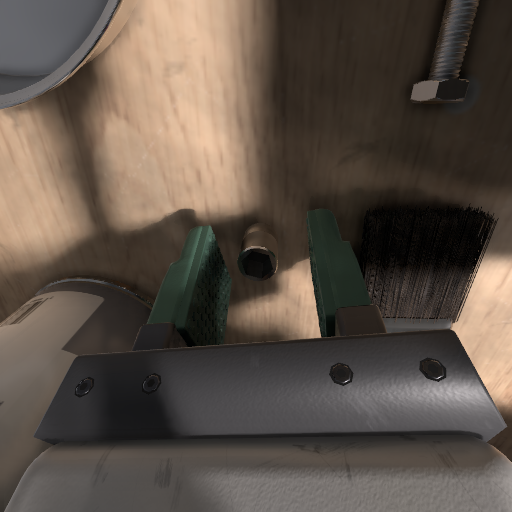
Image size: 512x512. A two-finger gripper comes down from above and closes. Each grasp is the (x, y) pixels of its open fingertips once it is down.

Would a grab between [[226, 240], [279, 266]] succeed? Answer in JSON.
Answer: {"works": true}

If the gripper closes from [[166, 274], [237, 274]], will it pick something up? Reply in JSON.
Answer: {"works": false, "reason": "misses"}

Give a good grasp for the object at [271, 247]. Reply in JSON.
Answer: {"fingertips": [[221, 237], [299, 248]]}

